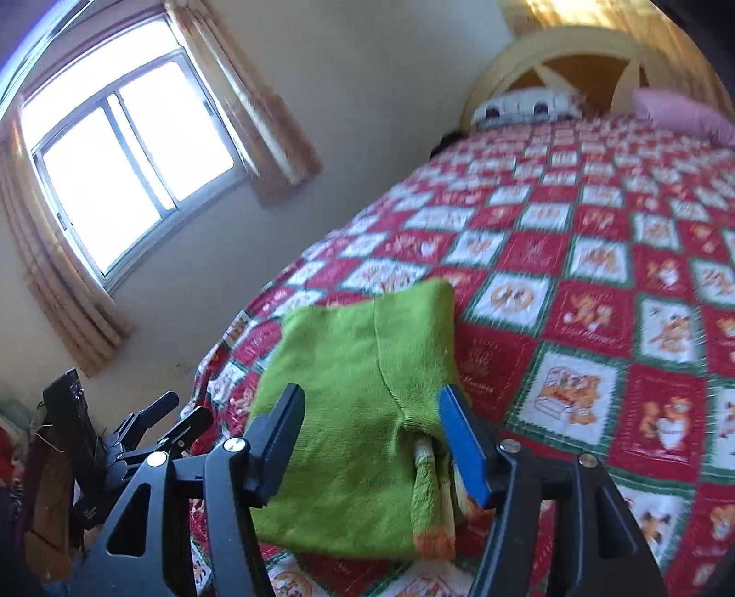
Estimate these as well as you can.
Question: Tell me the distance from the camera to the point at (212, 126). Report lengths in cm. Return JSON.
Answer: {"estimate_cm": 107}

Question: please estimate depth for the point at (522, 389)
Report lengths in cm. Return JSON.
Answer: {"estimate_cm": 20}

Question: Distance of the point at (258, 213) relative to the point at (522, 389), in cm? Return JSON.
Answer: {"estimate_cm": 142}

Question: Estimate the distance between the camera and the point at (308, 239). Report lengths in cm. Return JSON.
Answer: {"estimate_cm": 148}

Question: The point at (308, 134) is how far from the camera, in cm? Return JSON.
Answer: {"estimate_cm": 133}

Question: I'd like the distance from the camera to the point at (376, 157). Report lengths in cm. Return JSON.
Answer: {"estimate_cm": 166}

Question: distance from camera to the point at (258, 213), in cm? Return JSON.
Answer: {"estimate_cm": 129}

